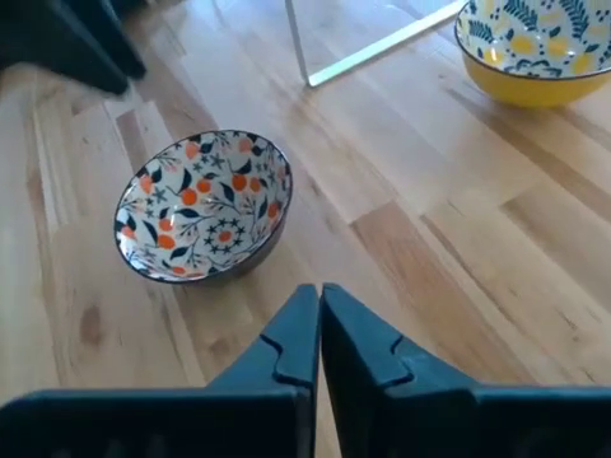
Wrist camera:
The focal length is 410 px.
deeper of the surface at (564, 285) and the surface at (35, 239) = the surface at (35, 239)
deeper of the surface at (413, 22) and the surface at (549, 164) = the surface at (413, 22)
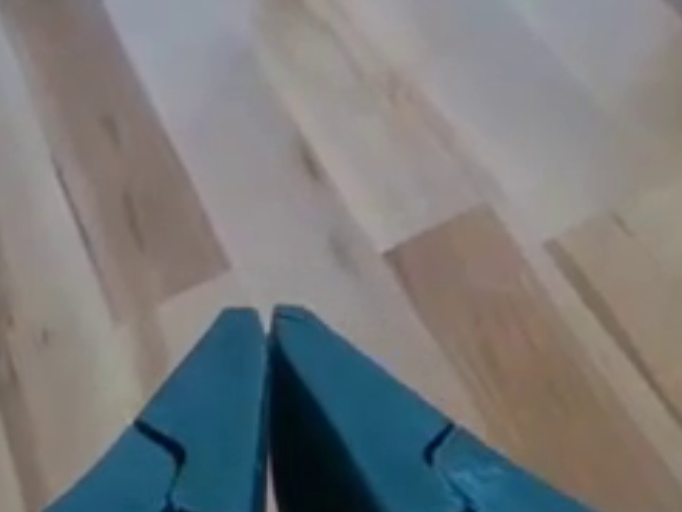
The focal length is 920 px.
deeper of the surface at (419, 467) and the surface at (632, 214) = the surface at (632, 214)
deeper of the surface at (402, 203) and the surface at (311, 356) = the surface at (402, 203)
